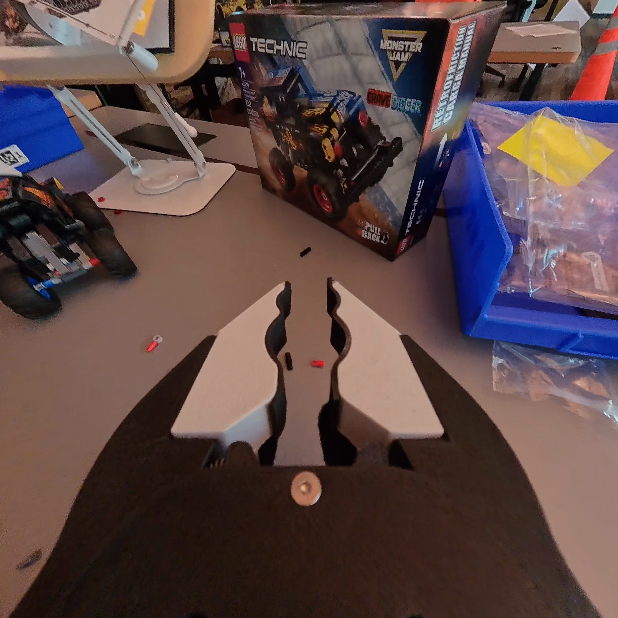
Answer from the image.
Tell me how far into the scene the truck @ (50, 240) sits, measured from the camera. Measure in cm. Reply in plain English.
The camera is 25.4cm from the truck @ (50, 240).
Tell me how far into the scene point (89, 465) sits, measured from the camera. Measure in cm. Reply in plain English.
The camera is 19.3cm from point (89, 465).
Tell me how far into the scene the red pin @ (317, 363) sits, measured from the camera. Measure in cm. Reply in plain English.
The camera is 22.6cm from the red pin @ (317, 363).
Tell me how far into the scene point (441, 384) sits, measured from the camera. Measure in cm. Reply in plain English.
The camera is 7.5cm from point (441, 384).
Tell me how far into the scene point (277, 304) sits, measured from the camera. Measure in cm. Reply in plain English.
The camera is 11.2cm from point (277, 304).
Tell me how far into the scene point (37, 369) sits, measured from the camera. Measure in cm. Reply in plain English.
The camera is 24.6cm from point (37, 369).
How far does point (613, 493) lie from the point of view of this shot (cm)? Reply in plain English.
Roughly 16.3cm from the viewpoint.
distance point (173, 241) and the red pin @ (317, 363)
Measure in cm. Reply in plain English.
The distance is about 27.3cm.
